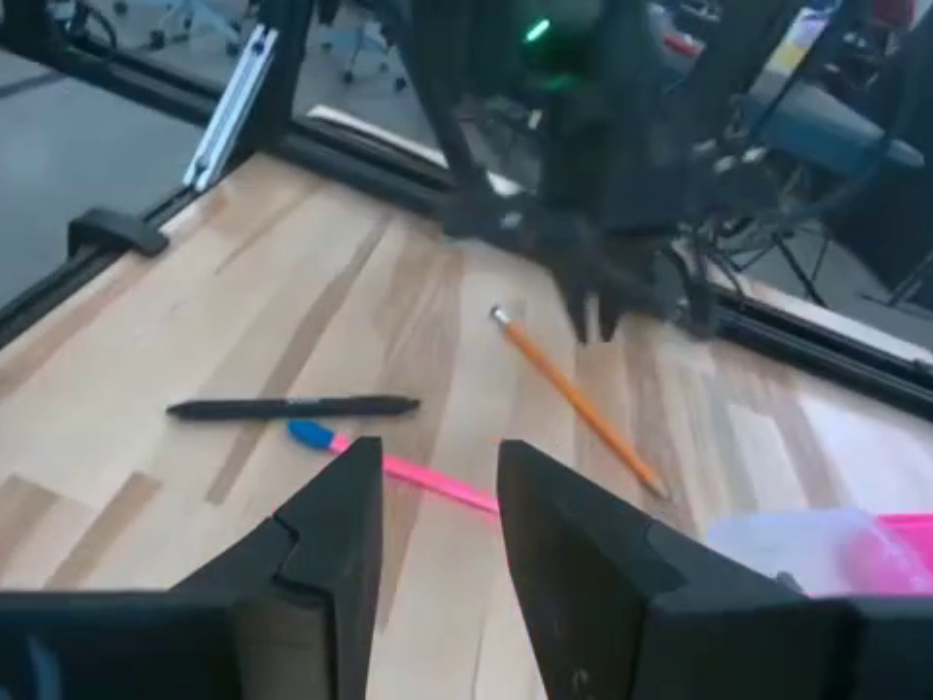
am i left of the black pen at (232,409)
no
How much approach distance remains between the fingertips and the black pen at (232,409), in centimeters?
20.7
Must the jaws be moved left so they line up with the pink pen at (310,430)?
yes
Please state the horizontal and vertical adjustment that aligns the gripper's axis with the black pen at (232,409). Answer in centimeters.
left: 9.0, then down: 8.8
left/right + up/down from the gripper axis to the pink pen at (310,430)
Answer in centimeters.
left: 4.9, then down: 10.0
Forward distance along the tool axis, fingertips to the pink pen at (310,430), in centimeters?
20.6
